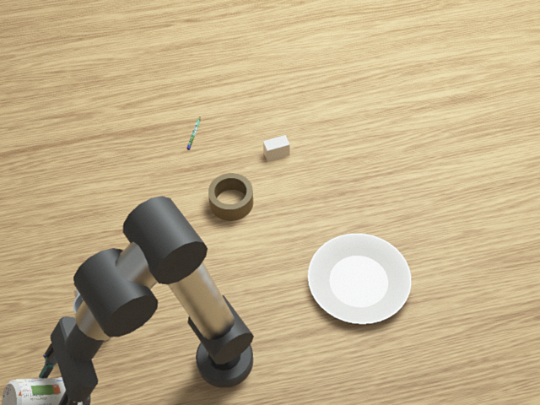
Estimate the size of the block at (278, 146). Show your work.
True size ~ 6.4 cm
Edges: (263, 151), (288, 144)
Size in pixels = sqrt((288 - 263)**2 + (151 - 144)**2) = 26 px
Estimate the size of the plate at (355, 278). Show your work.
True size ~ 22.4 cm
Edges: (308, 278), (410, 278)
Size in pixels = 410 - 308 = 102 px
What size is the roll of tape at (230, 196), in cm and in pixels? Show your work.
True size ~ 11.4 cm
Edges: (229, 173), (232, 220)
Size in pixels = sqrt((232 - 229)**2 + (220 - 173)**2) = 47 px
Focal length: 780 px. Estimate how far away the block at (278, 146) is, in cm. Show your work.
Distance from the camera = focal length * true size / size in pixels = 780 * 6.4 / 26 = 192.0 cm
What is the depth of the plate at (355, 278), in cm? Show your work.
Distance from the camera = focal length * true size / size in pixels = 780 * 22.4 / 102 = 171.3 cm
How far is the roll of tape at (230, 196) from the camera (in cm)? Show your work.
Distance from the camera = focal length * true size / size in pixels = 780 * 11.4 / 47 = 189.2 cm
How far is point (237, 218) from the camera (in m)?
1.82
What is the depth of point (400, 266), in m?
1.72
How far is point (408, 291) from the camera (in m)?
1.68
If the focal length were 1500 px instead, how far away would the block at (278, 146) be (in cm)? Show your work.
Distance from the camera = focal length * true size / size in pixels = 1500 * 6.4 / 26 = 369.2 cm
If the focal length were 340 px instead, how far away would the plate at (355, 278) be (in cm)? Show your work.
Distance from the camera = focal length * true size / size in pixels = 340 * 22.4 / 102 = 74.7 cm
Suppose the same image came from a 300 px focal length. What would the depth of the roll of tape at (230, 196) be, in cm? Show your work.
Distance from the camera = focal length * true size / size in pixels = 300 * 11.4 / 47 = 72.8 cm
